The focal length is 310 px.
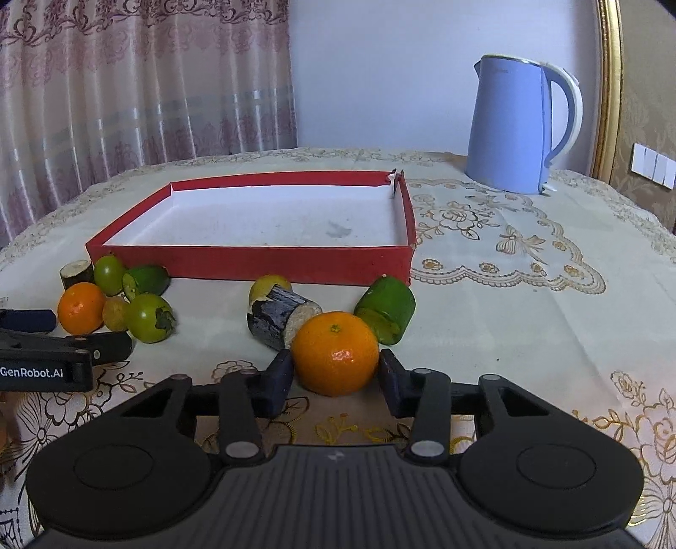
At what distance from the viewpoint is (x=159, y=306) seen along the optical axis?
0.178 m

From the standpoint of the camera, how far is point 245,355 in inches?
6.93

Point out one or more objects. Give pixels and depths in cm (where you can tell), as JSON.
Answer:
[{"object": "red tray", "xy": [254, 262], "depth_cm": 22.5}, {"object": "tablecloth", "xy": [507, 296], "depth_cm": 21.6}, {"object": "orange", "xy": [336, 353], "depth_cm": 12.2}, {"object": "blue kettle", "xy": [520, 127], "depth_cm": 38.3}, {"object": "cut green fruit", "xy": [387, 308], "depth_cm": 16.7}, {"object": "yellow fruit", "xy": [266, 285]}]

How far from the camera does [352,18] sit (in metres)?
0.892

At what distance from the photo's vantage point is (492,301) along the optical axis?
0.696 feet

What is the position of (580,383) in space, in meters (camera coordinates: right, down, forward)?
(0.146, 0.061, 0.139)

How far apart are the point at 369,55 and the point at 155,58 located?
0.771 meters

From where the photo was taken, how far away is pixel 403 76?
939 mm

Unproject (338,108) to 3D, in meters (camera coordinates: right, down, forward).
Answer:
(0.012, -0.693, 1.137)

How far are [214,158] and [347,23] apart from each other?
81.6 cm

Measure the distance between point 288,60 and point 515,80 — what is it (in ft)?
3.649

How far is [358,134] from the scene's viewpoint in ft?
3.776

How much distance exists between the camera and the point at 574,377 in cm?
14.4

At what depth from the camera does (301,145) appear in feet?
4.341

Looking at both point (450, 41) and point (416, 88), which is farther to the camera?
point (416, 88)

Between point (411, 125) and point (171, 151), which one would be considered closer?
point (171, 151)

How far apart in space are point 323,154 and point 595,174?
2.539 feet

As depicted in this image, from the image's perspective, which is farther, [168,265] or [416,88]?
[416,88]
